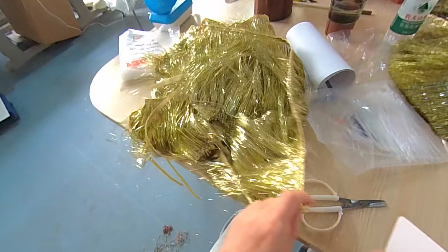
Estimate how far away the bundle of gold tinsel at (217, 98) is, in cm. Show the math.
Endpoints: (249, 18), (249, 203)
Physical size ≈ 39.3 cm
Size in pixels = 203 - 18 = 185 px
Focal length ≈ 210 px
Distance = focal length × physical size / size in pixels = 210 × 39.3 / 185 = 44.6 cm
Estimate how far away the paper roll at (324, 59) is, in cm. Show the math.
Endpoints: (291, 27), (343, 87)
Physical size ≈ 19.8 cm
Size in pixels = √((343 - 291)² + (87 - 27)²) = 79 px
Distance = focal length × physical size / size in pixels = 210 × 19.8 / 79 = 52.6 cm
